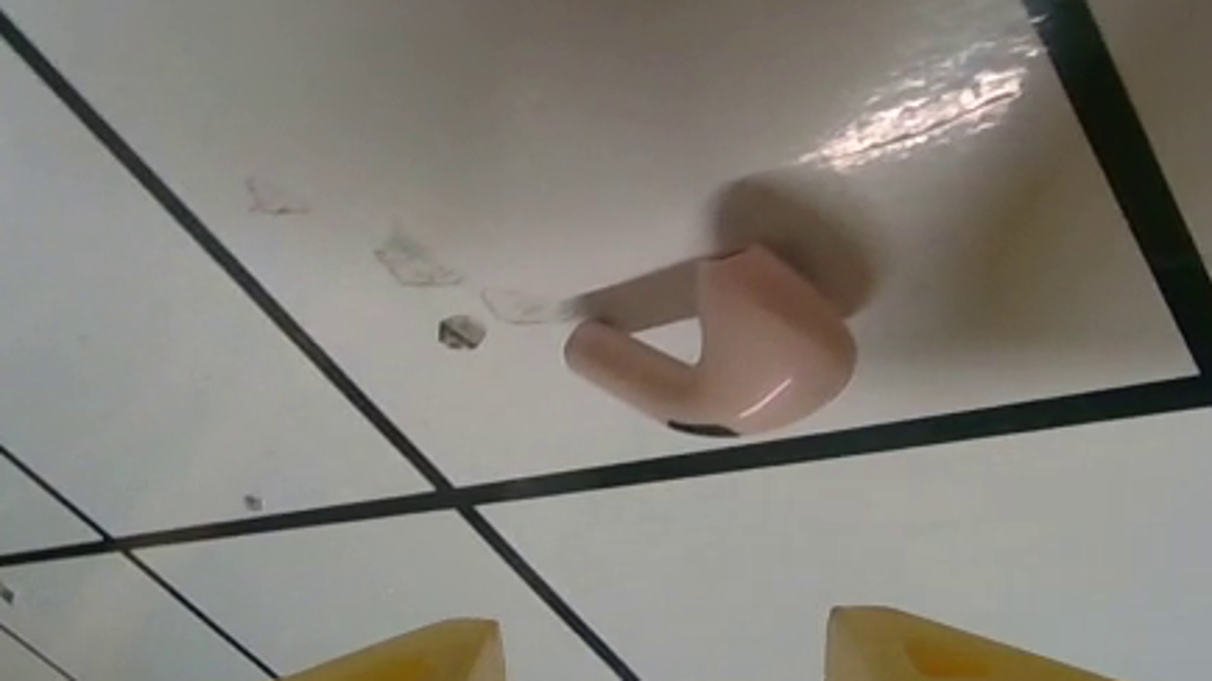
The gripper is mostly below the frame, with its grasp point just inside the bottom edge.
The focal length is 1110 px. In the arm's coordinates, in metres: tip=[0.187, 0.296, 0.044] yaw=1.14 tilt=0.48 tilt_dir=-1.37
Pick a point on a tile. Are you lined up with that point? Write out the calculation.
Tile: pixel (1107, 548)
Going straight down, the gripper lands at: (778, 395)
Gap right in the picture ≈ 0.035 m
Gap up in the picture ≈ -0.011 m
Picture right, in the arm's axes = (cos(yaw), sin(yaw)) = (cos(1.14), sin(1.14)) = (0.418, 0.909)
Picture up, in the arm's axes = (-sin(yaw), cos(yaw)) = (-0.909, 0.418)
Move = gap right × picture right + gap up × picture up = 0.035 × (0.418, 0.909) + (-0.011) × (-0.909, 0.418) = (0.025, 0.027) m
New position = tip + move = (0.187, 0.296) + (0.025, 0.027) = (0.212, 0.323) m
Length of the move = √(0.025² + 0.027²) = 0.037 m
Lined up (within 0.02 m)? 0.037 ≥ 0.02, so no
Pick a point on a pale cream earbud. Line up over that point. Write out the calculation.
Pale cream earbud: pixel (780, 353)
Going straight down, the gripper lands at: (778, 395)
Gap right in the picture ≈ 0.002 m
Gap up in the picture ≈ 0.016 m
Picture right, in the arm's axes = (cos(yaw), sin(yaw)) = (cos(1.14), sin(1.14)) = (0.418, 0.909)
Picture up, in the arm's axes = (-sin(yaw), cos(yaw)) = (-0.909, 0.418)
Move = gap right × picture right + gap up × picture up = 0.002 × (0.418, 0.909) + 0.016 × (-0.909, 0.418) = (-0.014, 0.009) m
New position = tip + move = (0.187, 0.296) + (-0.014, 0.009) = (0.173, 0.305) m
Length of the move = √((-0.014)² + 0.009²) = 0.017 m
Lined up before the move (within 0.02 m)? 0.017 < 0.02, so yes
